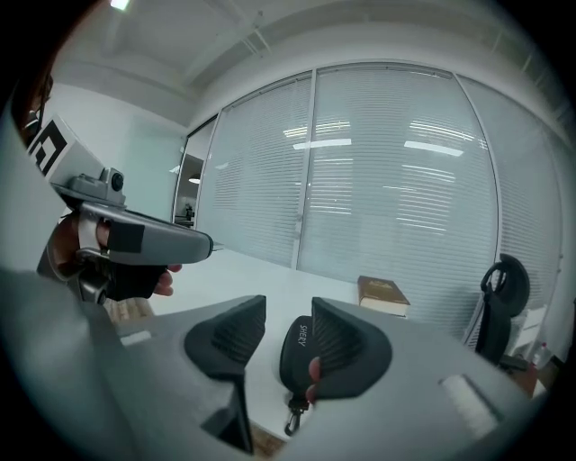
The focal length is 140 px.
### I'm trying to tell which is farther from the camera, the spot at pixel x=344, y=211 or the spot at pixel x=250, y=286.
the spot at pixel x=344, y=211

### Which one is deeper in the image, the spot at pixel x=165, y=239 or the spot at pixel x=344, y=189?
the spot at pixel x=344, y=189

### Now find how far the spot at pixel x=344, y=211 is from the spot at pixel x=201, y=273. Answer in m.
about 0.703 m

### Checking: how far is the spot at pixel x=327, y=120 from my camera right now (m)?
about 0.683 m

